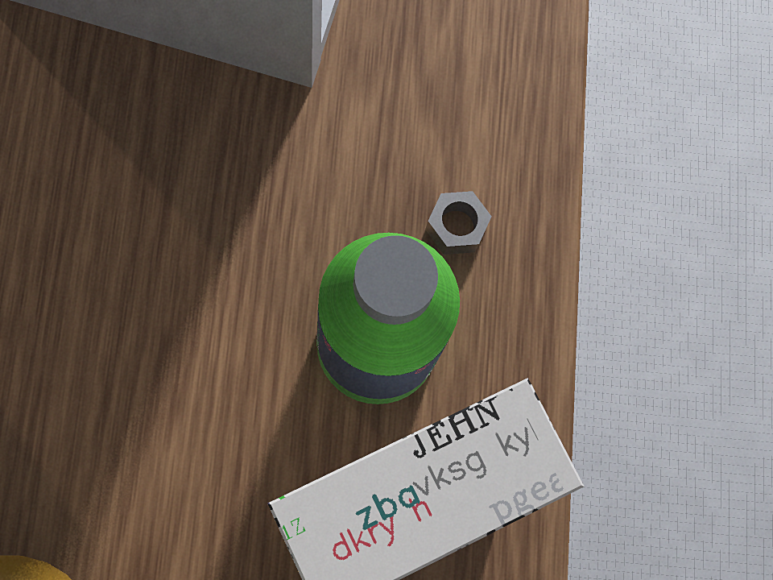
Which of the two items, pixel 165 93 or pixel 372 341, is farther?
pixel 165 93

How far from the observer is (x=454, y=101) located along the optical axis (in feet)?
1.852

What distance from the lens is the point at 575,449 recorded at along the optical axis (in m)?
1.385

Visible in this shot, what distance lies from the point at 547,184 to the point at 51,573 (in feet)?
0.925

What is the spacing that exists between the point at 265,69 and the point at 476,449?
267mm

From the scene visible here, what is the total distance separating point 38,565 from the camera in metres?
0.455

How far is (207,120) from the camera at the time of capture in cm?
55.4

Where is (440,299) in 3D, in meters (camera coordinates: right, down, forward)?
(0.020, 0.003, 0.437)

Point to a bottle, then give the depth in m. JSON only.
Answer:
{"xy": [385, 316], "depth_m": 0.416}

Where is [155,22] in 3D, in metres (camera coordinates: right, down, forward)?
(-0.107, -0.124, 0.540)

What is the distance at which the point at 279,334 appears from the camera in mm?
530

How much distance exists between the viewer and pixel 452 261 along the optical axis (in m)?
0.544

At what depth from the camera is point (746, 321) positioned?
1.439 m

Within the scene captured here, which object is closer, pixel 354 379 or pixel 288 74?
pixel 354 379

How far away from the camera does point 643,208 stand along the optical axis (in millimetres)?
1468

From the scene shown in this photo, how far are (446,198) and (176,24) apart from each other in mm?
148

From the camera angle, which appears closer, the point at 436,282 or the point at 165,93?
the point at 436,282

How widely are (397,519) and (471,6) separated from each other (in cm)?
31.3
